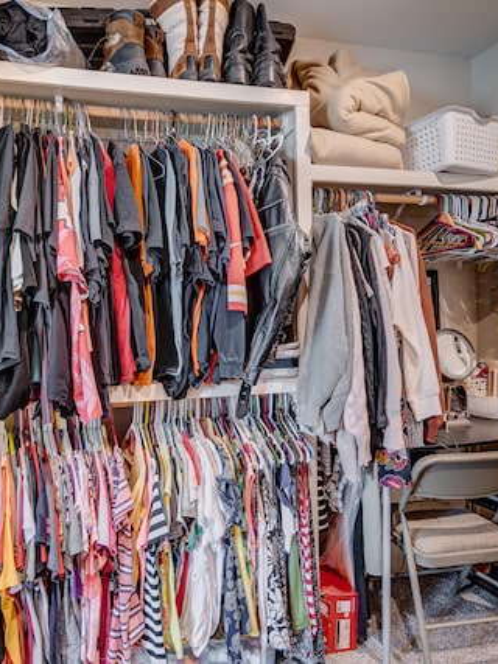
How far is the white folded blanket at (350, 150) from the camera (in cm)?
179.5
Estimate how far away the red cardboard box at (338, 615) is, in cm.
174.0
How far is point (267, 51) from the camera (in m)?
1.590
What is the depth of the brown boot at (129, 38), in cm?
149.8
